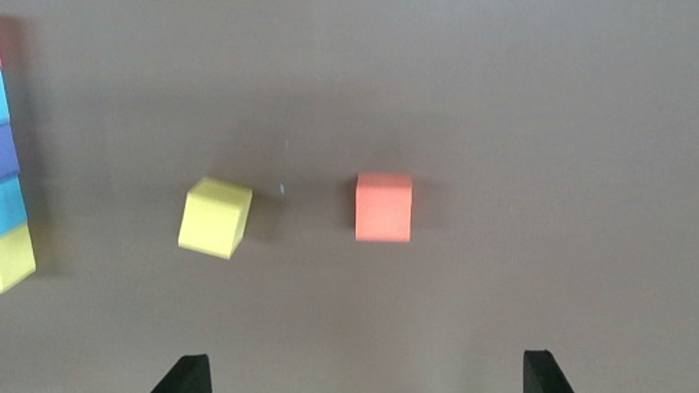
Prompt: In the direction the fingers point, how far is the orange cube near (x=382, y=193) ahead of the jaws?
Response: 42.9 centimeters

